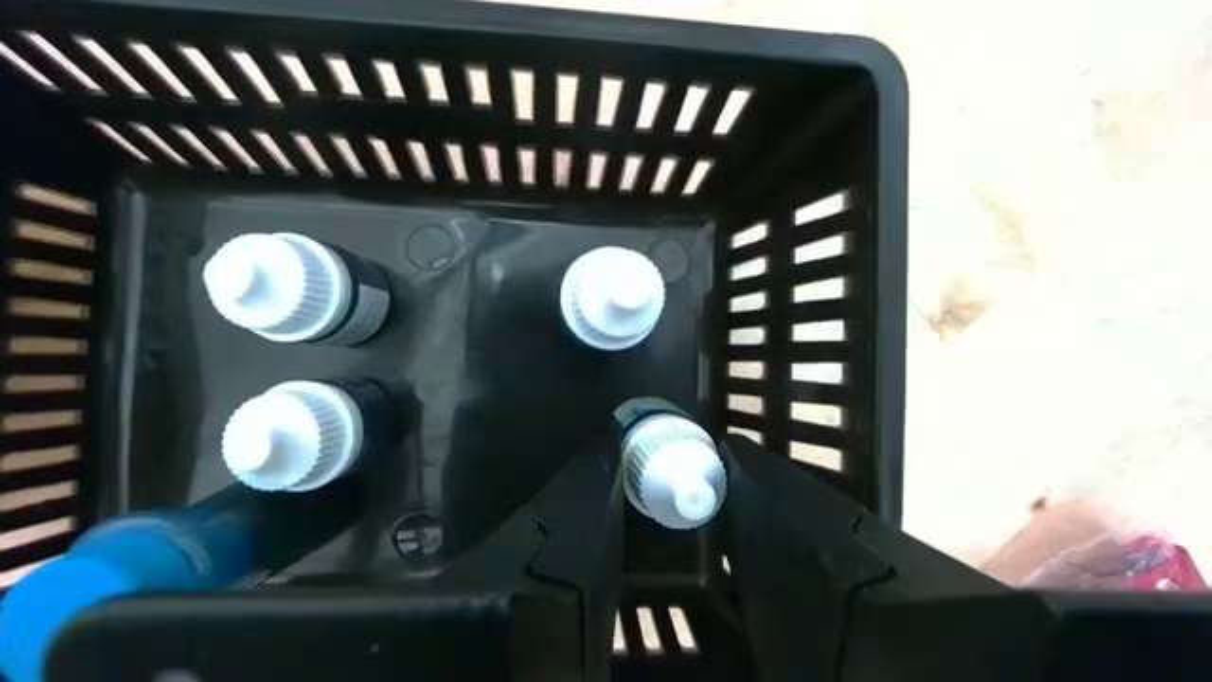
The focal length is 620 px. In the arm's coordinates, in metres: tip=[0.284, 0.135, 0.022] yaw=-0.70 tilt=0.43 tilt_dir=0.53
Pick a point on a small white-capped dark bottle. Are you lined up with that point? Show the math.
Small white-capped dark bottle: pixel (667, 465)
Where the gripper would land: (668, 454)
Gap right in the image ≈ -0.004 m
Gap up in the image ≈ 0.000 m
Image right, in the arm's axes = (cos(yaw), sin(yaw)) = (cos(-0.70), sin(-0.70)) = (0.765, -0.644)
Image up, in the arm's axes = (-sin(yaw), cos(yaw)) = (0.644, 0.765)
Move = gap right × image right + gap up × image up = -0.004 × (0.765, -0.644) + 0.000 × (0.644, 0.765) = (-0.003, 0.003) m
New position = tip + move = (0.284, 0.135) + (-0.003, 0.003) = (0.281, 0.138) m
Length of the move = √((-0.003)² + 0.003²) = 0.004 m
Lined up (within 0.02 m)? 0.004 < 0.02, so yes
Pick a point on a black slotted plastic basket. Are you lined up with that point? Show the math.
Black slotted plastic basket: pixel (805, 285)
Where the gripper would land: (668, 454)
Gap right in the image ≈ 0.027 m
Gap up in the image ≈ 0.031 m
Image right, in the arm's axes = (cos(yaw), sin(yaw)) = (cos(-0.70), sin(-0.70)) = (0.765, -0.644)
Image up, in the arm's axes = (-sin(yaw), cos(yaw)) = (0.644, 0.765)
Move = gap right × image right + gap up × image up = 0.027 × (0.765, -0.644) + 0.031 × (0.644, 0.765) = (0.041, 0.006) m
New position = tip + move = (0.284, 0.135) + (0.041, 0.006) = (0.325, 0.141) m
Length of the move = √(0.041² + 0.006²) = 0.041 m
Lined up (within 0.02 m)? 0.041 ≥ 0.02, so no
